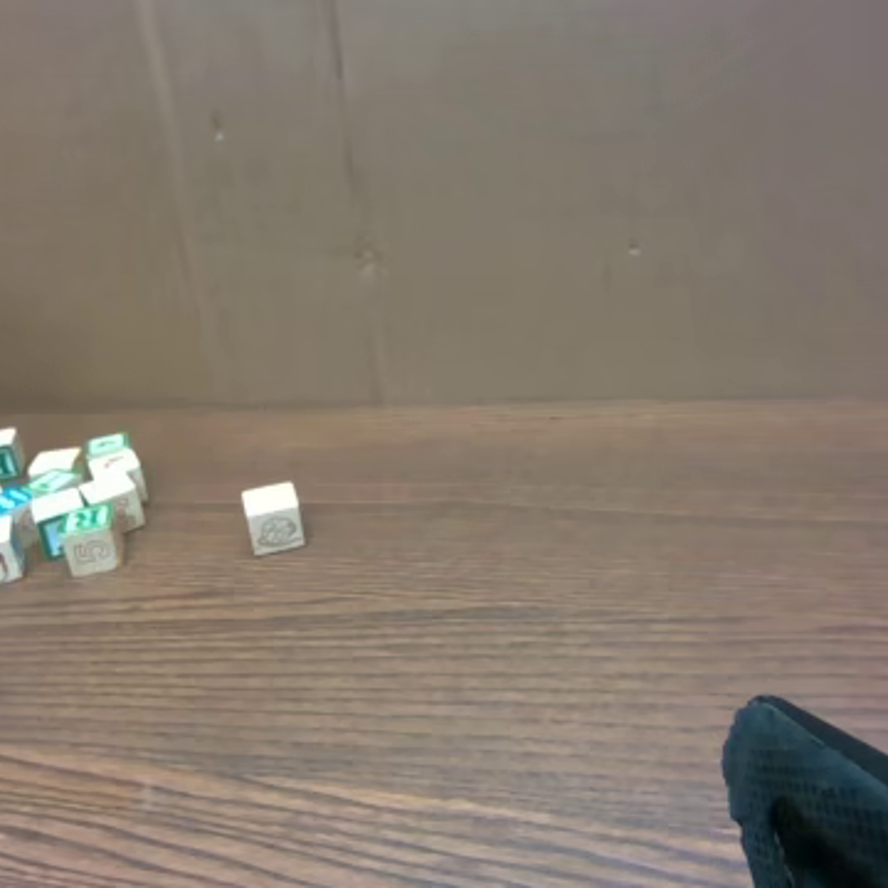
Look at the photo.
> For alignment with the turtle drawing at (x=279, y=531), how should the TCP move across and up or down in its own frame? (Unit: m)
The gripper should go 0.040 metres left and 0.170 metres down.
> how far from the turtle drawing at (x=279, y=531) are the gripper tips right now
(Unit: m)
0.373 metres from the fingertips.
